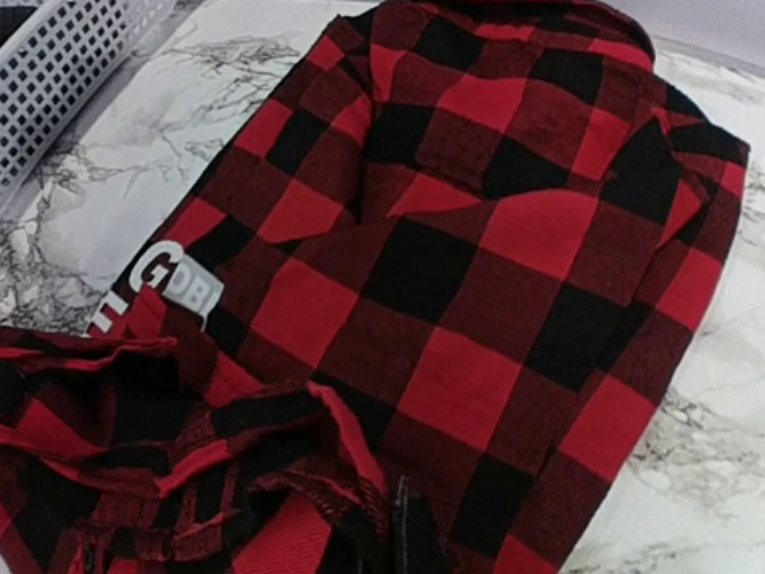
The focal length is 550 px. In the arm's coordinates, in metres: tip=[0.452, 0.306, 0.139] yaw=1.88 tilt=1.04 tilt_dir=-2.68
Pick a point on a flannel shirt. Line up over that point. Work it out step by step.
Flannel shirt: pixel (460, 237)
Where the gripper would land: (440, 544)
Error right in the image ≈ 0.020 m
Error up in the image ≈ 0.122 m
Image right, in the arm's axes = (cos(yaw), sin(yaw)) = (cos(1.88), sin(1.88)) = (-0.304, 0.953)
Image up, in the arm's axes = (-sin(yaw), cos(yaw)) = (-0.953, -0.304)
Move = error right × image right + error up × image up = 0.020 × (-0.304, 0.953) + 0.122 × (-0.953, -0.304) = (-0.122, -0.018) m
Goal = tip + move = (0.452, 0.306) + (-0.122, -0.018) = (0.330, 0.288) m
Length of the move = √((-0.122)² + (-0.018)²) = 0.123 m
Lined up already (within 0.02 m)? 0.123 ≥ 0.02, so no
